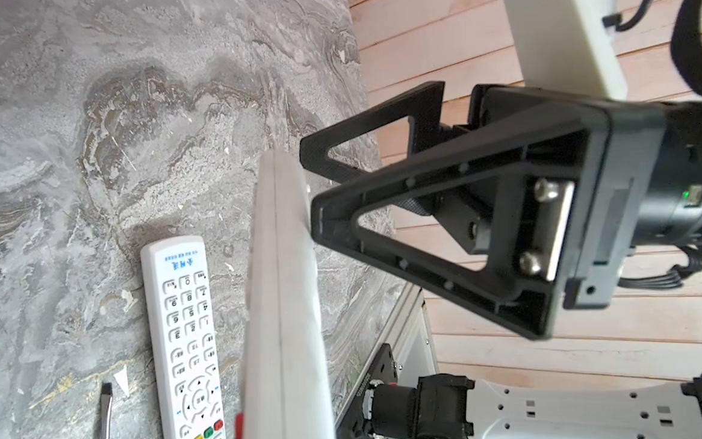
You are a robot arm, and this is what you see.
(1) Between point <98, 408> and point <675, 154>, which is nearer the lens? Tell me briefly.
Solution: Point <675, 154>, I think.
(2) For this image, determine the depth of point <99, 167>. Tell me briefly.
Solution: I'd estimate 24.4cm.
(3) How far is point <642, 433> from me, looking through this camera? Tell me briefly.
Solution: I'd say 40.0cm.
(4) How far is point <89, 250> from where the picture was taken? Tell me briefly.
Solution: Somewhere near 23.2cm.
(5) Estimate the camera's range to point <161, 223>. Tell me briefly.
Solution: Around 28.4cm.
(6) Could you tell me how far apart point <89, 250> and point <99, 167> really are? Tell me briefly.
Solution: Around 5.1cm, point to point.
(7) Find the distance between point <467, 155> and the camera. Tell me briefly.
Solution: Its depth is about 12.5cm.
